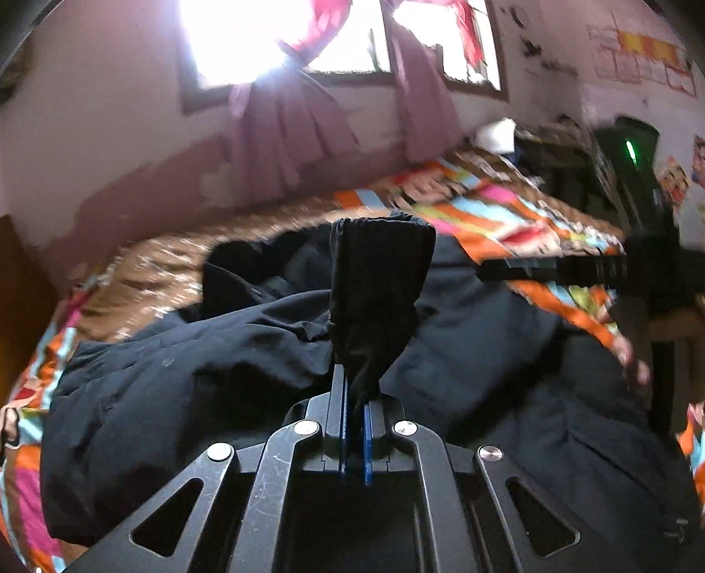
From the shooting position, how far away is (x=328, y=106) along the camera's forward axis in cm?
88.2

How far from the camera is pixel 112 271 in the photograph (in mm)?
525

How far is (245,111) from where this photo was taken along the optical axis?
75.4cm

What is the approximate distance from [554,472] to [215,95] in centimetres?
117.5

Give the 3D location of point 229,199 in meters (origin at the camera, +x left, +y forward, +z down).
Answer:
(0.446, 0.918, -0.322)

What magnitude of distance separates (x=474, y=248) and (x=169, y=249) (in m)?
0.697

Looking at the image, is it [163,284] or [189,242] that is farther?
[189,242]

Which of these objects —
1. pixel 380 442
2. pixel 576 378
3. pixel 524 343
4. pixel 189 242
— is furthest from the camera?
pixel 189 242

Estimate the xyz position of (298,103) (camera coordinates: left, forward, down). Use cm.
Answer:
(18.7, 80.9, -64.1)

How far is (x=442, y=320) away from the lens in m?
0.269

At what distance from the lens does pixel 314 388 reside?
0.142m

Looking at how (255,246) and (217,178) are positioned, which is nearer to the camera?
(255,246)

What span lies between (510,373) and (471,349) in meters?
0.043

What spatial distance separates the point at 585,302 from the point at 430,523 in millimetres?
528

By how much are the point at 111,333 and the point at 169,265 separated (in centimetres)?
23.9

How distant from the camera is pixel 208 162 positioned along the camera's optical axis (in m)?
0.825

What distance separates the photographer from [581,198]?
56.00 inches

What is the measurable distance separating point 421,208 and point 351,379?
83.1 cm

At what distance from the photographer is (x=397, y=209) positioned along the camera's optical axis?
0.854m

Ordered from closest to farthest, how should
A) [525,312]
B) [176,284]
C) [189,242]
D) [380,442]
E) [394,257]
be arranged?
[380,442] < [394,257] < [525,312] < [176,284] < [189,242]

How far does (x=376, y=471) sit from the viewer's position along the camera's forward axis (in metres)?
0.060

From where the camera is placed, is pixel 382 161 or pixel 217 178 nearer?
pixel 217 178

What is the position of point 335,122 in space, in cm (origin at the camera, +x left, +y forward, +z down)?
(6.4, 91.8, -61.4)
